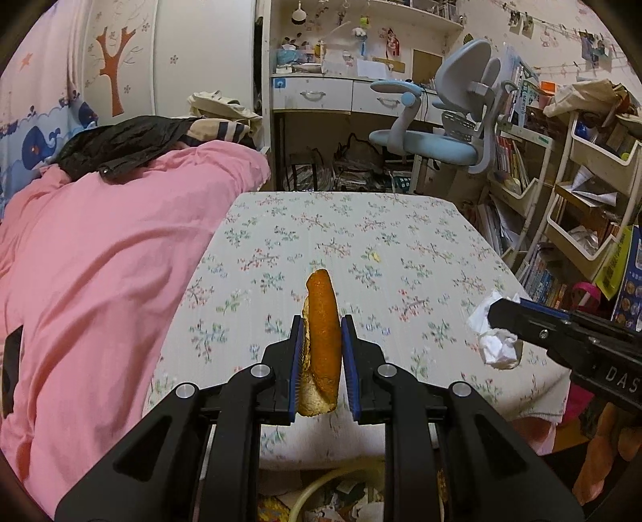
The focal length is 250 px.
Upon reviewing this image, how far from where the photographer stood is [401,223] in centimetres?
44.5

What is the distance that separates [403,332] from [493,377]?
0.380 feet

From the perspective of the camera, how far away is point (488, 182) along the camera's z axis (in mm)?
889

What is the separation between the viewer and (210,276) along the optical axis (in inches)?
11.93

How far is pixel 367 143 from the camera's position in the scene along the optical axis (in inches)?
64.25

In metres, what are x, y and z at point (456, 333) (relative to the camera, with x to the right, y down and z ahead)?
(0.155, 0.082, 0.241)

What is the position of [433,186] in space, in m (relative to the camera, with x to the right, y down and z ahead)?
(0.594, -0.386, 1.145)

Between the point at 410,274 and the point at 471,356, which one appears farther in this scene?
the point at 410,274

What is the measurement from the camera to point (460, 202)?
3.315 ft

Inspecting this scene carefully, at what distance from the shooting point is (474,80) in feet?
1.694

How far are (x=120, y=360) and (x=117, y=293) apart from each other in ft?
0.237

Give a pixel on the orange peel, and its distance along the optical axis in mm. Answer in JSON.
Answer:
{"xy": [321, 321], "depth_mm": 112}

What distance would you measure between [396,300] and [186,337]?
242 mm

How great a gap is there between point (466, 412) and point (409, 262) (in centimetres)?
31.4

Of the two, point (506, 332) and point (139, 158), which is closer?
point (506, 332)

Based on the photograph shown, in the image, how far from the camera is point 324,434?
0.159 m

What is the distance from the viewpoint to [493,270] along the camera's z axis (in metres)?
0.331

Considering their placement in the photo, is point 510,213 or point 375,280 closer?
point 375,280
